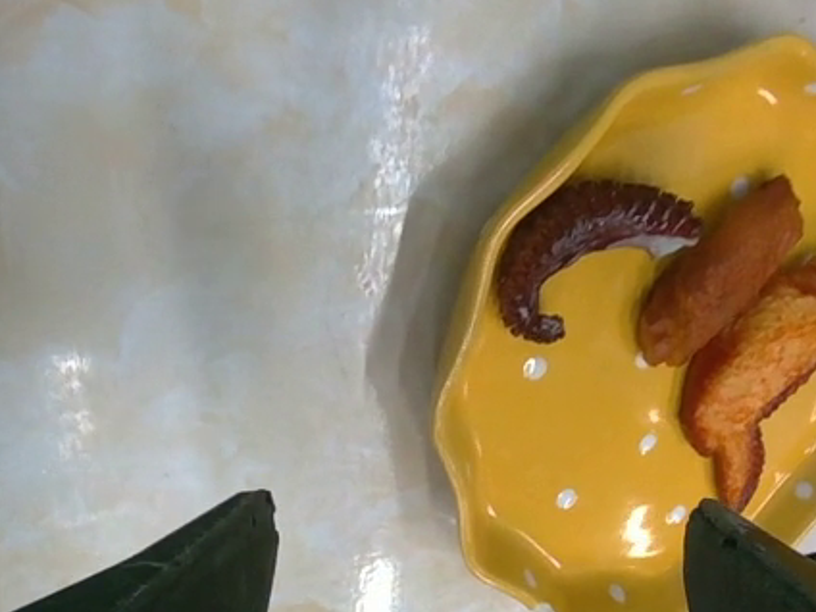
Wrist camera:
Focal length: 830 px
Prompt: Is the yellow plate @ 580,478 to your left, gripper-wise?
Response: No.

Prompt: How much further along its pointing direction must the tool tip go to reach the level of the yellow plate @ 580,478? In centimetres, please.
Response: About 8.0 cm.

